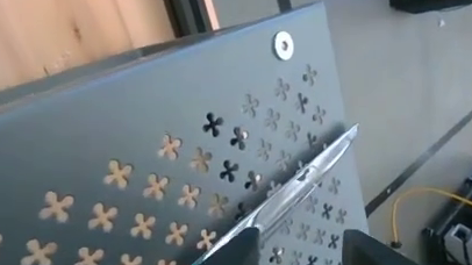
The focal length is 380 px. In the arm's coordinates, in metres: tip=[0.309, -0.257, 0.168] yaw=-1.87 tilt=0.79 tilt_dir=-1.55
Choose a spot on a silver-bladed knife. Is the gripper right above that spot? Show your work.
Silver-bladed knife: pixel (304, 181)
Going straight down, the gripper lands at: (252, 225)
Offset right in the picture ~ 0.026 m
Offset up in the picture ~ 0.012 m
Picture right, in the arm's axes = (cos(yaw), sin(yaw)) = (cos(-1.87), sin(-1.87)) = (-0.295, -0.956)
Picture up, in the arm's axes = (-sin(yaw), cos(yaw)) = (0.956, -0.295)
Move = offset right * picture right + offset up * picture up = 0.026 * (-0.295, -0.956) + 0.012 * (0.956, -0.295) = (0.004, -0.028) m
Target = tip + move = (0.309, -0.257) + (0.004, -0.028) = (0.313, -0.285) m
Distance to move = sqrt(0.004**2 + (-0.028)**2) = 0.028 m
Lined up (within 0.02 m)? 0.028 >= 0.02, so no
